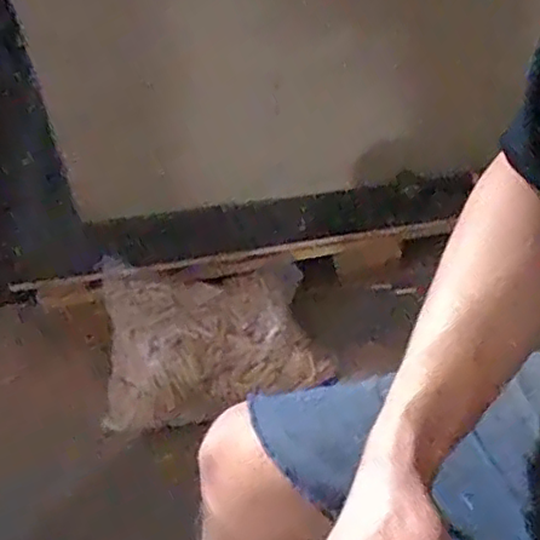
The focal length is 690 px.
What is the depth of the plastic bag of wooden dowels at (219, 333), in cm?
111.8
